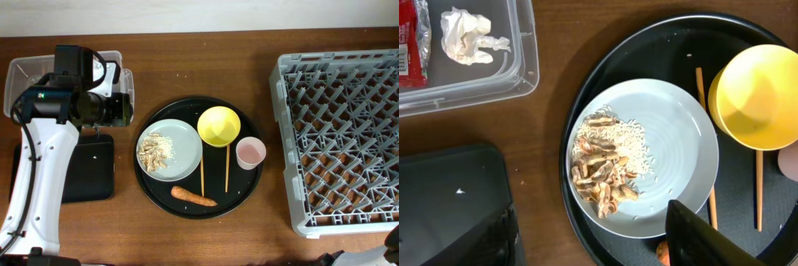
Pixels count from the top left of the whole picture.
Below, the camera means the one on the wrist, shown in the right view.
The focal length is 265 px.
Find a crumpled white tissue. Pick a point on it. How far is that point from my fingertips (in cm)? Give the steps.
Where the fingertips would meet: pixel (591, 215), depth ≈ 9.5 cm
Crumpled white tissue: pixel (472, 37), depth ≈ 26.6 cm
Ahead = object depth - fingertip depth = 26.6 - 9.5 = 17.1 cm
Right of the fingertips ≈ -12.2 cm
Down from the fingertips ≈ -11.9 cm
Straight-line distance = √(ahead² + right² + down²) = √(17.1² + (-12.2)² + (-11.9)²) = 24.1 cm
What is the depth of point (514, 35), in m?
0.22
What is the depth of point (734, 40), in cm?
34.5
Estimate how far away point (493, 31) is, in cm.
29.7
